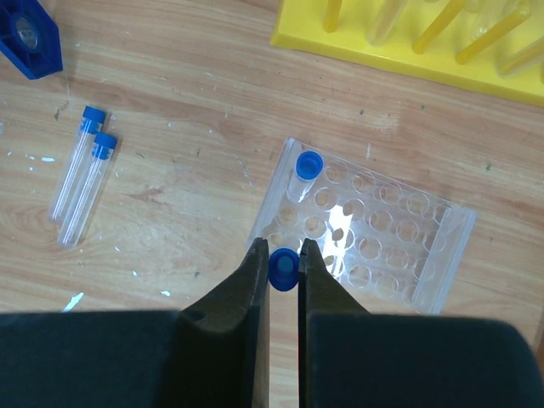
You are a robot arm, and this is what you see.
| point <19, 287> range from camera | 27 cm. |
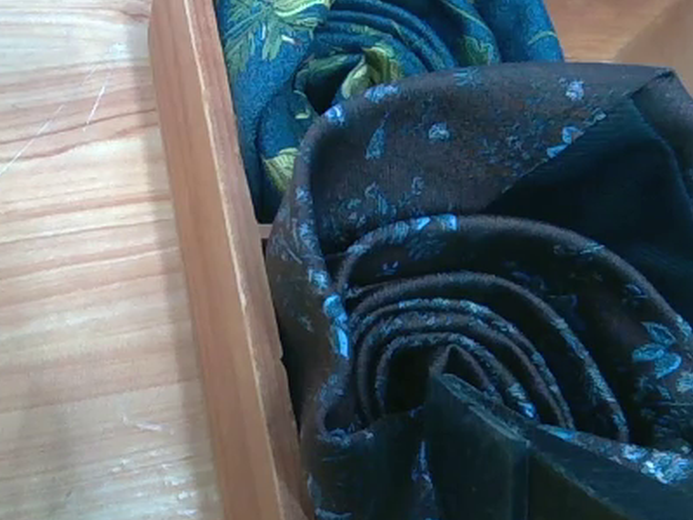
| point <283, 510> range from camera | 13 cm. |
